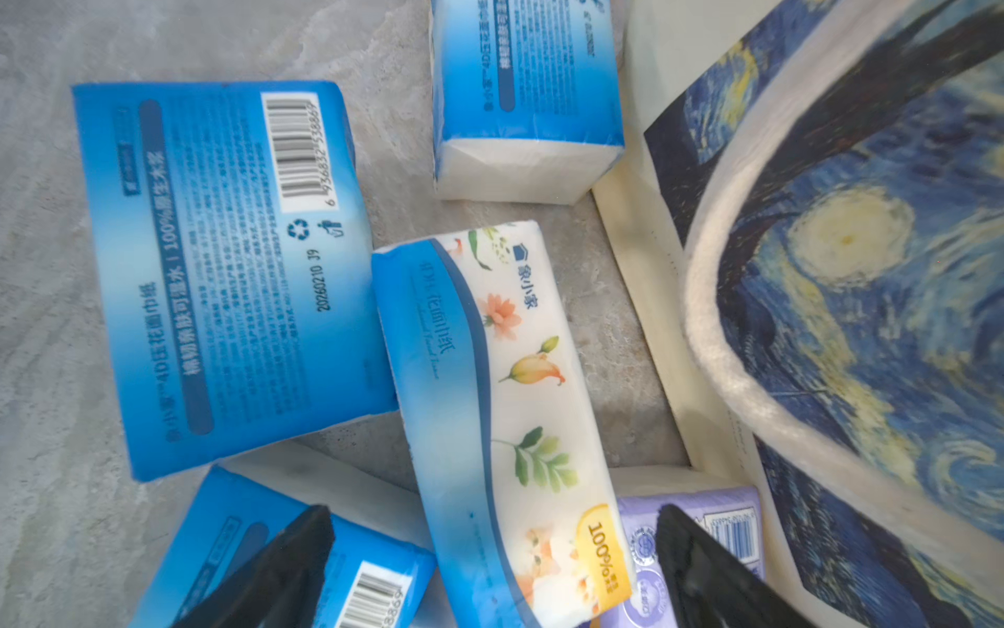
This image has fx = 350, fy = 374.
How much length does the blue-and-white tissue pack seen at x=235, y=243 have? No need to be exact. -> 5 inches
